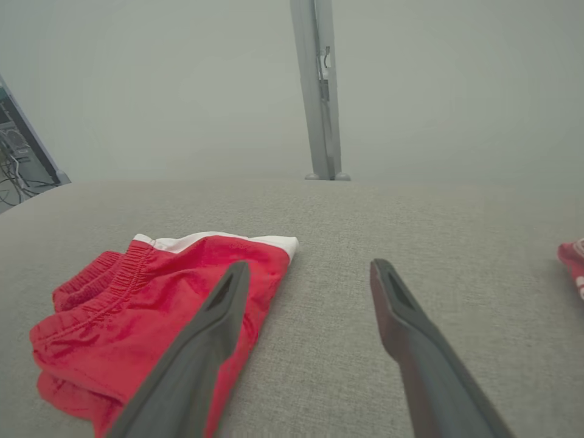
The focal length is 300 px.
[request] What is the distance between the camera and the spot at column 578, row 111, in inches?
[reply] 18.2 inches.
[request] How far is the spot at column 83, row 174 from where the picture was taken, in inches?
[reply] 40.0 inches.
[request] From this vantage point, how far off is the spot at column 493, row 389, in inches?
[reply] 6.4 inches.
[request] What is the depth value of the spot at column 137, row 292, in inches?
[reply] 9.1 inches.
